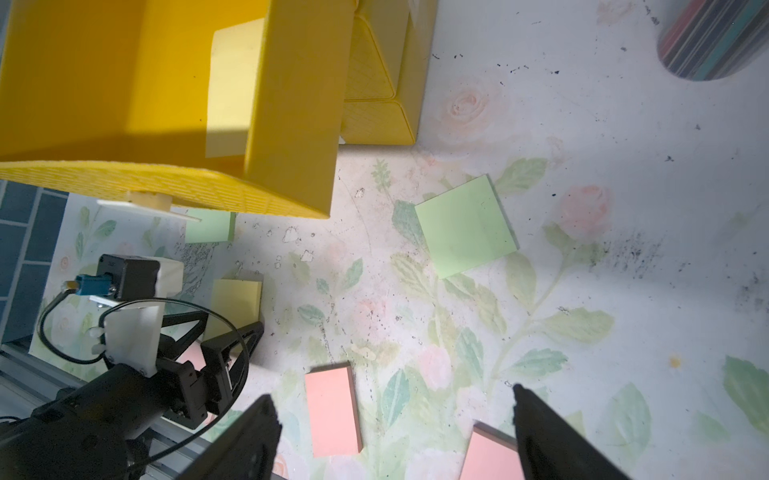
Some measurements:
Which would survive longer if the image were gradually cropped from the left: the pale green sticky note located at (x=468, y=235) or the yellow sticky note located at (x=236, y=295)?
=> the pale green sticky note
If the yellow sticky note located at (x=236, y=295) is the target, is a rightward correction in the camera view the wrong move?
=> yes
